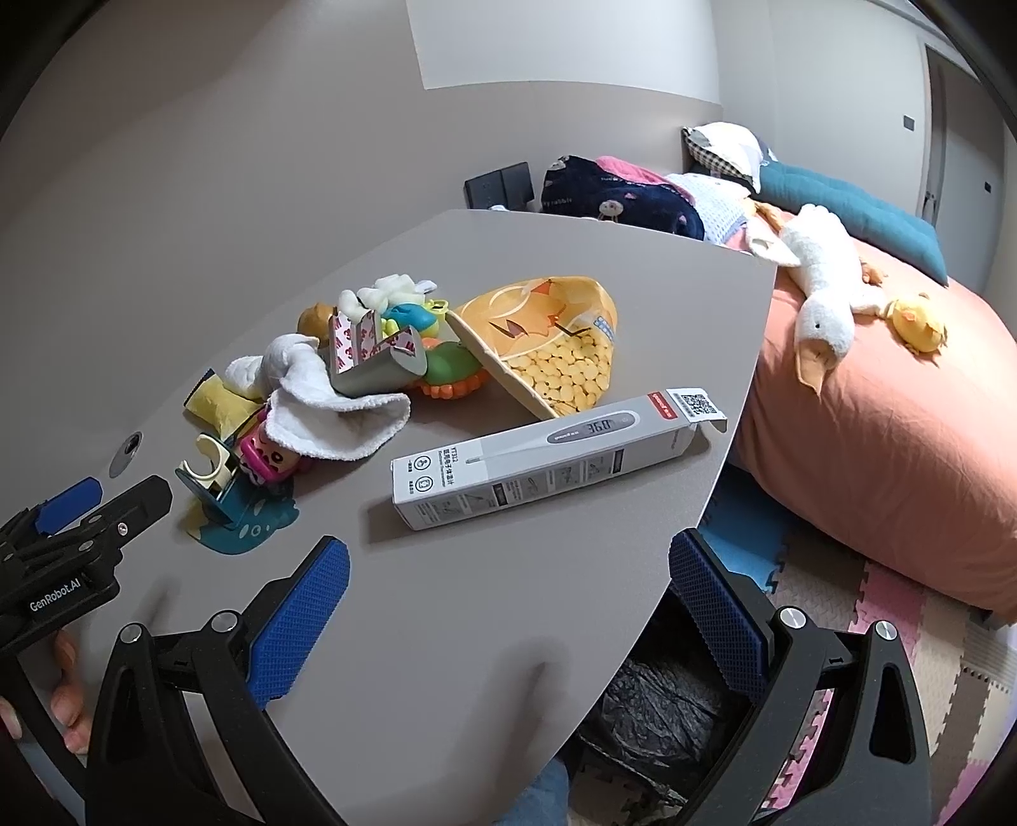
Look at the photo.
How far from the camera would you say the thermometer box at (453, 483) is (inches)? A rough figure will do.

7

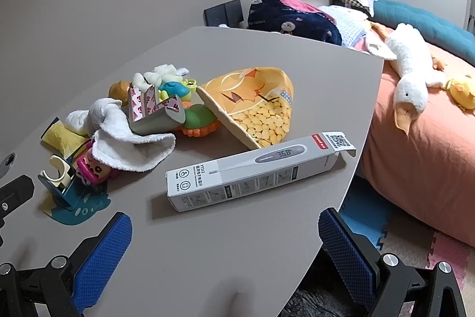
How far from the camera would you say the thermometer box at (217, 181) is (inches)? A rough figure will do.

7

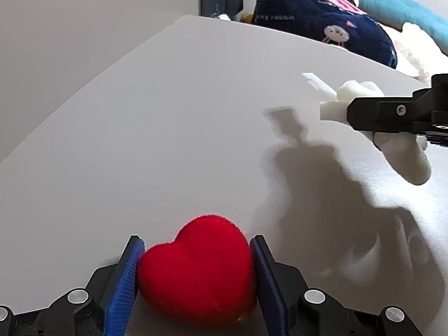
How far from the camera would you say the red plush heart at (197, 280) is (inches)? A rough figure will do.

4

